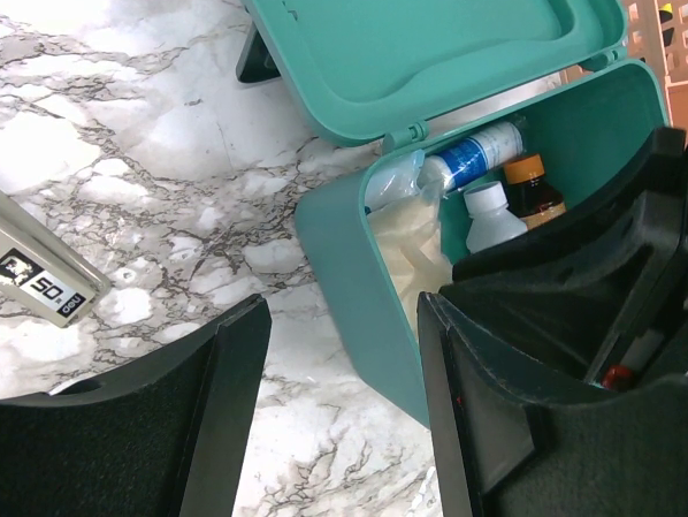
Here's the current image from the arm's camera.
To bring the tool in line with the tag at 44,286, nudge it left.
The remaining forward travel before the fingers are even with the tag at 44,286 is 0.043 m.
